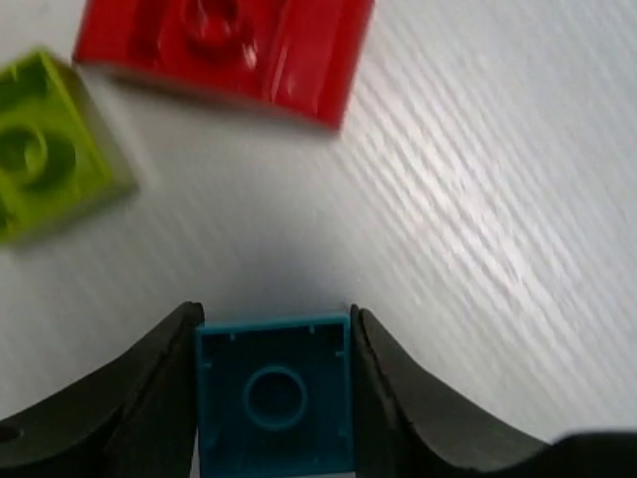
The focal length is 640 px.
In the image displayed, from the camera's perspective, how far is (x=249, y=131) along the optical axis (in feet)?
0.492

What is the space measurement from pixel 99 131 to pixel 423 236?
0.076 meters

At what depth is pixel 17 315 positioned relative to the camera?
151mm

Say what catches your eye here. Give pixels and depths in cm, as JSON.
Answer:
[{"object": "small blue lego", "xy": [274, 395], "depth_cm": 12.9}, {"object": "yellow-green lego", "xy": [23, 144], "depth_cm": 13.4}, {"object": "curved red lego", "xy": [225, 18], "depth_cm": 13.1}]

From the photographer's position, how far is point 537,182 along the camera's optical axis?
150mm

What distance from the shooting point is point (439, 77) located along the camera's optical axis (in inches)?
5.88

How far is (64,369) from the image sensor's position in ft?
0.496

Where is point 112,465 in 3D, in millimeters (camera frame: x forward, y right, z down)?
(71, -23, 26)

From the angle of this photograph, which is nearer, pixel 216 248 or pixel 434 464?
pixel 434 464

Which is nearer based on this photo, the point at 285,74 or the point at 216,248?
the point at 285,74

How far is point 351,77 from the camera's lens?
140 mm

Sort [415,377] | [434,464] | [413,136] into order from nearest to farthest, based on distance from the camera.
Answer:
1. [434,464]
2. [415,377]
3. [413,136]

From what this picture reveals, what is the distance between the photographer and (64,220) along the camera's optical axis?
0.151 m

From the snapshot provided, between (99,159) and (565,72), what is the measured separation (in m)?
0.106

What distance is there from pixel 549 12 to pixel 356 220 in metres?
0.065

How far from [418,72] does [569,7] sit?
0.123 feet

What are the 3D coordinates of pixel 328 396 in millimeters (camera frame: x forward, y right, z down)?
(130, 2, 32)

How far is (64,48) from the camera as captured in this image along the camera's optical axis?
0.150 m
